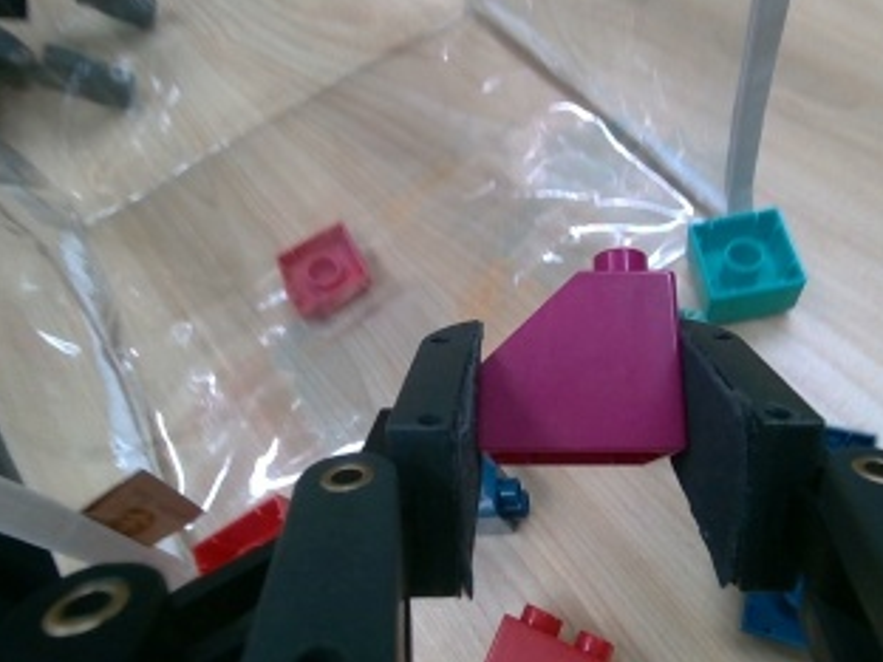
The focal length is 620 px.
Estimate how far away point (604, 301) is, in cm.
10.4
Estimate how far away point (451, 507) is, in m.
0.073
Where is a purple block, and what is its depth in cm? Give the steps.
Position in the image: (578, 388)
Edge pixels: (493, 356), (677, 356)
Apparent span = 677 - 493 = 184 px
Physical span ~ 3.0 cm
Depth = focal length * physical span / apparent span = 620 * 3.0 / 184 = 10.1 cm
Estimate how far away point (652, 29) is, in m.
0.301
